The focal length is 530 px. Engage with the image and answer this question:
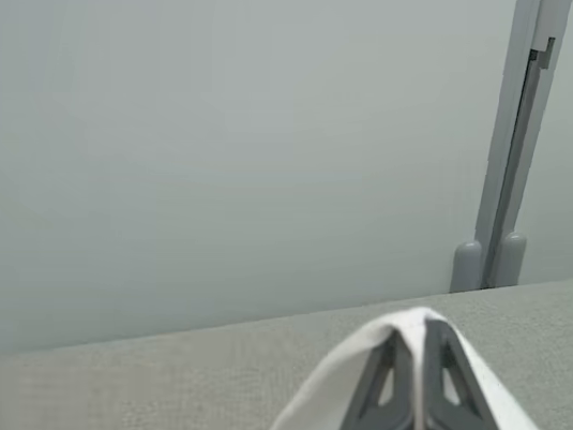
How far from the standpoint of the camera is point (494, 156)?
634mm

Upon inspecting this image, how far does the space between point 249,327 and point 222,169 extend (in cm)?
24.4

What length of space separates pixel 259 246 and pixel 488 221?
303 millimetres

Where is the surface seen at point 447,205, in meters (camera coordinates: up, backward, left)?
(0.016, -0.660, -0.202)

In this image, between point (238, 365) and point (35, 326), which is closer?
point (238, 365)

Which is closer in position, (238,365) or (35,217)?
(238,365)

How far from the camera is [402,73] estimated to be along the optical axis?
573 millimetres

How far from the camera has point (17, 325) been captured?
2.232 ft

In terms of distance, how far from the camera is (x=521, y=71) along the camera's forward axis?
586mm

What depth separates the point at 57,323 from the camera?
685mm

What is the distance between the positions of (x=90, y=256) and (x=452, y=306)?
416mm

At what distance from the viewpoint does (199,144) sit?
1.944 feet

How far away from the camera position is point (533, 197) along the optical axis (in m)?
0.678

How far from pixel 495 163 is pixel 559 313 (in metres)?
0.300

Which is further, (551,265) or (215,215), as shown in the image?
(551,265)

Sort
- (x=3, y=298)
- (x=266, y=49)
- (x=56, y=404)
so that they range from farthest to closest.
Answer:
(x=3, y=298)
(x=266, y=49)
(x=56, y=404)

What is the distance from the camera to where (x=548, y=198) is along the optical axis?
67.9 cm

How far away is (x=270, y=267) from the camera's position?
0.679 m

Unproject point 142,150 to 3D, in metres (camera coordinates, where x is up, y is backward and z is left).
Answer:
(0.061, -0.592, 0.137)

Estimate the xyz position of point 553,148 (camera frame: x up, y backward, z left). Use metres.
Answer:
(0.092, -0.639, -0.339)

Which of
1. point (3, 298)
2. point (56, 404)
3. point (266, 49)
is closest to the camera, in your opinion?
point (56, 404)

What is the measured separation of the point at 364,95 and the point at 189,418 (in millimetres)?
384

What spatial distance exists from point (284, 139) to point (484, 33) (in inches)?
9.54
